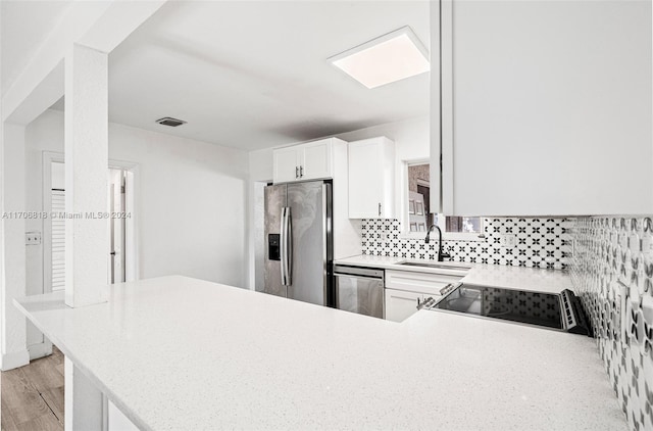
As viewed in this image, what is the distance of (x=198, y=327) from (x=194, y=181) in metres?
3.51

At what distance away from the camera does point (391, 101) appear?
2967 millimetres

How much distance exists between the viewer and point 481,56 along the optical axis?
51 cm

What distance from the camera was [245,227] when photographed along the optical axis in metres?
4.96

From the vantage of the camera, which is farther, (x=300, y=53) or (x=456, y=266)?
(x=456, y=266)

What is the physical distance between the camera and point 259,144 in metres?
4.54

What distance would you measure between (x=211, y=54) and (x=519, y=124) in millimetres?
2122

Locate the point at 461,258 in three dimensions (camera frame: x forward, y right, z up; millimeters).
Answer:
(3121, 1287, -413)

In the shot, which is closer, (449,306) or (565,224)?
(449,306)

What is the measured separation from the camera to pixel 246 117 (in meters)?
3.38

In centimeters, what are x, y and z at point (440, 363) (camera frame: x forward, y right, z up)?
(86, 30, -39)

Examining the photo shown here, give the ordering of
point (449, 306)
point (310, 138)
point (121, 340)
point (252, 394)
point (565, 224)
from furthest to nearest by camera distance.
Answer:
1. point (310, 138)
2. point (565, 224)
3. point (449, 306)
4. point (121, 340)
5. point (252, 394)

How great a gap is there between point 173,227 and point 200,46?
2.62 metres

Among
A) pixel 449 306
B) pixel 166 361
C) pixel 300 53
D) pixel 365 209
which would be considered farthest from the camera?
pixel 365 209

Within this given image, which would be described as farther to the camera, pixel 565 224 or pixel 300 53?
pixel 565 224

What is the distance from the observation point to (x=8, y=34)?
188 cm

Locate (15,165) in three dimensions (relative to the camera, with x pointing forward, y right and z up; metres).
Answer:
(2.78, -2.64, 0.42)

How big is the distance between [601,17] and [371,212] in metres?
3.04

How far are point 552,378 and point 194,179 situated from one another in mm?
4267

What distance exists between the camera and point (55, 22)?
5.50 feet

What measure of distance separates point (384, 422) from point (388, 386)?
0.12 m

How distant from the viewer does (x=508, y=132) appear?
1.56 feet

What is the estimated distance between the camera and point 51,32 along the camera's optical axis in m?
1.75
